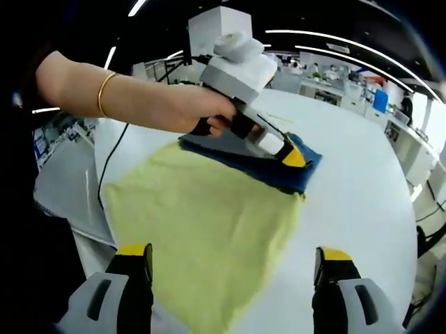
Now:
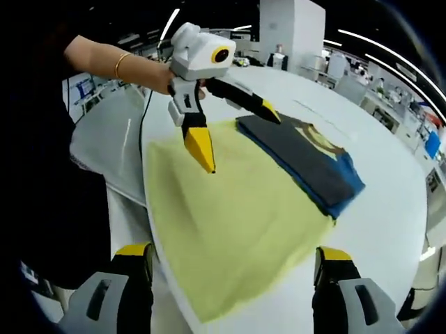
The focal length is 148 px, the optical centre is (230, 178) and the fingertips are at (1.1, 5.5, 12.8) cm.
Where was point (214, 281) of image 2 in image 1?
[202, 294]
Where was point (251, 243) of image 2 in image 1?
[225, 245]
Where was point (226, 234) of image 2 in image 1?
[197, 245]
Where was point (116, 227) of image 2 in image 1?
[87, 266]
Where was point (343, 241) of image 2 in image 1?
[319, 211]
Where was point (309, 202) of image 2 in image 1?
[269, 188]
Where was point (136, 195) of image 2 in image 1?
[102, 235]
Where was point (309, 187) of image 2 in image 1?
[265, 176]
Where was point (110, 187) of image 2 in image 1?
[75, 231]
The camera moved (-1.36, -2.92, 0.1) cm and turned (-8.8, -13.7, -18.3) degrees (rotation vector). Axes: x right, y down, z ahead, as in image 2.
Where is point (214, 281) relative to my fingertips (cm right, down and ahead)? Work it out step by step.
Match in image 1: (202, 294)
Lens distortion: noticeable, but triangulation still works here
Corrected for the turn = (202, 294) rotated by (8.8, 13.7, 18.3) degrees = (211, 251)
Disparity in y = 251 - 281 = -30 px
Pixels from centre = 251 - 178 = 73 px
Depth = (focal length × move down - pixels from centre × move ahead) / disparity = (148 × (-2.92) - 73 × 0.1) / (-30) = (-432.16 - 7.3) / (-30) = -439.46 / (-30) = 14.6 cm
Right of the camera ≈ -2.0 cm
Down from the camera ≈ 12.3 cm
Offset = (right, down, depth) - fingertips = (-2.0, 12.3, 14.6) - (1.1, 5.5, 12.8) = (-3.1, 6.8, 1.8) cm
Is that point where the fingertips would close? no
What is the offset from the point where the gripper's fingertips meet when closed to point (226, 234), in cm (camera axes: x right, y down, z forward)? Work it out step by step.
Match in image 1: (197, 245)
Lens distortion: small
Corrected for the turn = (197, 245) rotated by (8.8, 13.7, 18.3) degrees = (219, 211)
Disparity in y = 211 - 234 = -23 px
Pixels from centre = 211 - 178 = 33 px
Depth = (focal length × move down - pixels from centre × move ahead) / disparity = (148 × (-2.92) - 33 × 0.1) / (-23) = (-432.16 - 3.3) / (-23) = -435.46 / (-23) = 18.9 cm
Right of the camera ≈ -0.5 cm
Down from the camera ≈ 7.6 cm
Offset = (right, down, depth) - fingertips = (-0.5, 7.6, 18.9) - (1.1, 5.5, 12.8) = (-1.6, 2.1, 6.1) cm
Is that point where the fingertips would close? no
